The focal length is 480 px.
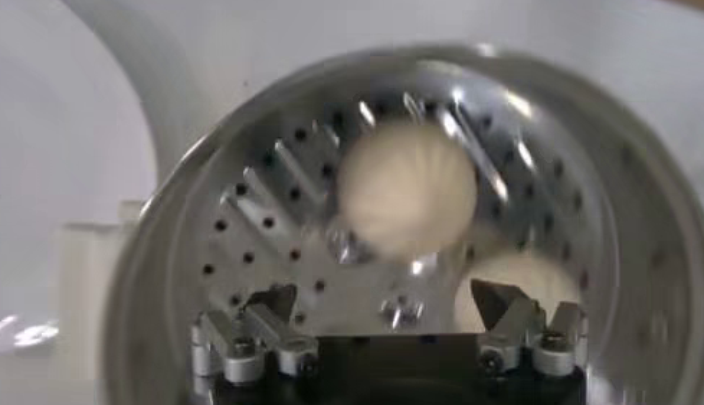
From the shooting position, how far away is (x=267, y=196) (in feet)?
0.890

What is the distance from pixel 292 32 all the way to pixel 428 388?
0.322 metres

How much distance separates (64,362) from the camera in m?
0.241

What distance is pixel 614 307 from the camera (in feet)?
0.971

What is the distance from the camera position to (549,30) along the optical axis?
1.299 feet

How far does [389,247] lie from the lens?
24.2cm

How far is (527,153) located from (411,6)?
0.184 meters

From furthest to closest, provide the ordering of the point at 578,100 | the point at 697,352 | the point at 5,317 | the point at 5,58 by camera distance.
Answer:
the point at 5,317 → the point at 5,58 → the point at 697,352 → the point at 578,100

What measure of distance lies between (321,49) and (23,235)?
29.7 cm

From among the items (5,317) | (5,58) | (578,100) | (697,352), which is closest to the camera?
(578,100)

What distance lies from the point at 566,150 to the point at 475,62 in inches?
4.15

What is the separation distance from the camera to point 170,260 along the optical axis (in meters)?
0.263

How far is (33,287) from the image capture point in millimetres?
418

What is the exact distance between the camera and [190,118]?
1.315 ft

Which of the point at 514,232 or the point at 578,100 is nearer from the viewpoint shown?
the point at 578,100

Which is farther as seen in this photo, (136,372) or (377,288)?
(377,288)

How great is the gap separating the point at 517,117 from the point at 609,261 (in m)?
0.111

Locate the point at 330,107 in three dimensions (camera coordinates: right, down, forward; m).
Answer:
(-0.011, -0.052, 0.259)

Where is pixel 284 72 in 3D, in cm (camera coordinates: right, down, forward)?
(-5.6, -10.8, 39.6)

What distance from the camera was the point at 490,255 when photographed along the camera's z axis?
11.30 inches

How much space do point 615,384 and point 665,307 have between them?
6.2 cm

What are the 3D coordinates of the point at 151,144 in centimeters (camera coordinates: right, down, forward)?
(-15.6, -4.5, 37.5)

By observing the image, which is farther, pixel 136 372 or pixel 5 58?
pixel 5 58
